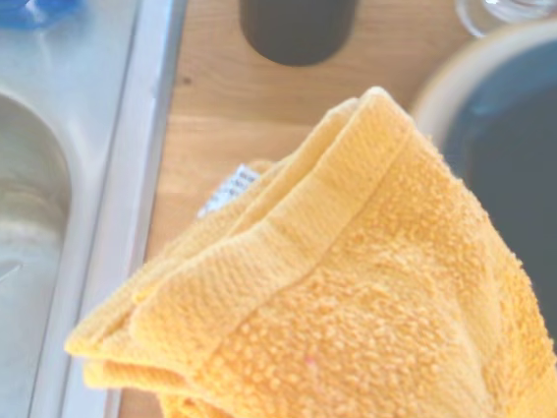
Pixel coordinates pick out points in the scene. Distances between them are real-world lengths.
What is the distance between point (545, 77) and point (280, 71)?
0.165 metres

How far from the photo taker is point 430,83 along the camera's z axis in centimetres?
36.0

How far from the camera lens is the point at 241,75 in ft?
1.213

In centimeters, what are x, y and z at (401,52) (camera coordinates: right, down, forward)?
(7.9, -10.1, 37.9)

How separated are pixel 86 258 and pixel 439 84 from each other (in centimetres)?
22.8

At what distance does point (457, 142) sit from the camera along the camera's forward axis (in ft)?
1.144

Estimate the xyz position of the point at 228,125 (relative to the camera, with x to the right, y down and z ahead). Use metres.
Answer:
(-0.030, -0.051, 0.358)

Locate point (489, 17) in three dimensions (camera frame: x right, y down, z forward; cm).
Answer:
(14.0, -12.7, 38.8)

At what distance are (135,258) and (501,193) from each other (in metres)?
0.214

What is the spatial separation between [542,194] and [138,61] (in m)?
0.256

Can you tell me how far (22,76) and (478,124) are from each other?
0.277m

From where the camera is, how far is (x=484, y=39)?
369 mm

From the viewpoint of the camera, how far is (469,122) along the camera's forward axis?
352mm

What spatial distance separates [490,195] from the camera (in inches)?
13.50

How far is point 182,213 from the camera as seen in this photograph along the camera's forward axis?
0.340 meters

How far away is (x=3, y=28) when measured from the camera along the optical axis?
374 millimetres

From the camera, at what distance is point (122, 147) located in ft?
1.139

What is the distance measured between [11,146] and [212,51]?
14.2cm
